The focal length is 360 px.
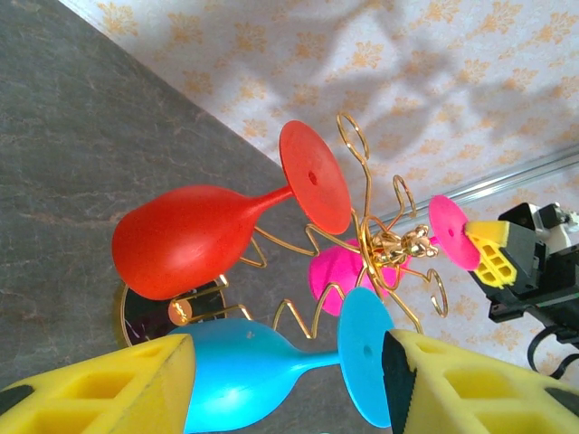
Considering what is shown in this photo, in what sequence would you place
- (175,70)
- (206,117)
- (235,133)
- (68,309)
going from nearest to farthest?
(68,309) → (175,70) → (206,117) → (235,133)

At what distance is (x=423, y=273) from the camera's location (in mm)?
901

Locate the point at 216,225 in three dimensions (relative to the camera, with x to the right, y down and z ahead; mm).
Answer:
(-47, 5, 245)

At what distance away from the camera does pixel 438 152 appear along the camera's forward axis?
78.1 centimetres

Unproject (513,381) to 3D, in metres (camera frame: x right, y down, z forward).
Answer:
(0.042, 0.030, 0.064)

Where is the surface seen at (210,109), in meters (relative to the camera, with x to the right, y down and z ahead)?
(-0.139, -0.201, 0.660)

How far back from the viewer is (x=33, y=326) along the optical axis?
336 mm

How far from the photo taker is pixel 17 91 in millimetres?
398

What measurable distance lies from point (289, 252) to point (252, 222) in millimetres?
473

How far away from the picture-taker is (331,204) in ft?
0.732

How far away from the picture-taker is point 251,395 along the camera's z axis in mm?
227

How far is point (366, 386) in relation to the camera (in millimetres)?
185

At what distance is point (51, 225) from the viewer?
0.379 metres

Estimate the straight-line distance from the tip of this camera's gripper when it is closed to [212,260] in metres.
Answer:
0.168

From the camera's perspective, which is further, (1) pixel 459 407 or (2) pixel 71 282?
(2) pixel 71 282

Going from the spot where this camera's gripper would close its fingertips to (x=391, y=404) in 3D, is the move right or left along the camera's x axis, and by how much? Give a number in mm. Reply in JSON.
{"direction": "right", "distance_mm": 25}

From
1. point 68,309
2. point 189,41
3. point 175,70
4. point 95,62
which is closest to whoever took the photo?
point 68,309

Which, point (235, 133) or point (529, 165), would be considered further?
point (529, 165)

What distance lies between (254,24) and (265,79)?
0.317ft

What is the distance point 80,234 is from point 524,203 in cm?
50.1

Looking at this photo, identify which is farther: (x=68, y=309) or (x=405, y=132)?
(x=405, y=132)

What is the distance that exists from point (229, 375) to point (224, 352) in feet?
0.050

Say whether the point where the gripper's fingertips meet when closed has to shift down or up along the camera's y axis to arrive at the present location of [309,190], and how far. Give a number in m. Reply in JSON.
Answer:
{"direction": "up", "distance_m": 0.051}

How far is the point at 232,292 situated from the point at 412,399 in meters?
0.501

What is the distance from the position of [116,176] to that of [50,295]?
0.170 m

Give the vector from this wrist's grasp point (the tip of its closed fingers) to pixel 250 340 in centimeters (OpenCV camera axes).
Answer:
(-2.5, 4.8, 14.5)

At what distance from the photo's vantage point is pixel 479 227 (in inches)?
13.29
